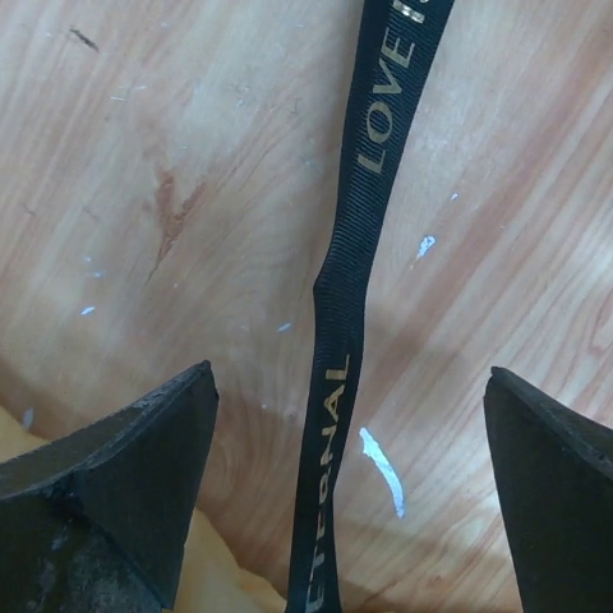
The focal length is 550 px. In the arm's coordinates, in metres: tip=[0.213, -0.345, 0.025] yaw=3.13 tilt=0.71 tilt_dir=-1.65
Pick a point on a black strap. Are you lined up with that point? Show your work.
Black strap: pixel (385, 83)
Spot straight below the gripper: (350, 376)
Error right in the picture: about 0.007 m
Error up in the picture: about 0.075 m
Picture right, in the arm's axes = (cos(yaw), sin(yaw)) = (cos(3.13), sin(3.13)) = (-1.000, 0.012)
Picture up, in the arm's axes = (-sin(yaw), cos(yaw)) = (-0.012, -1.000)
Move = error right * picture right + error up * picture up = 0.007 * (-1.000, 0.012) + 0.075 * (-0.012, -1.000) = (-0.008, -0.075) m
Target = tip + move = (0.213, -0.345) + (-0.008, -0.075) = (0.205, -0.420) m
Distance to move = sqrt((-0.008)^2 + (-0.075)^2) = 0.075 m
Lined up (within 0.02 m)? 0.075 >= 0.02, so no
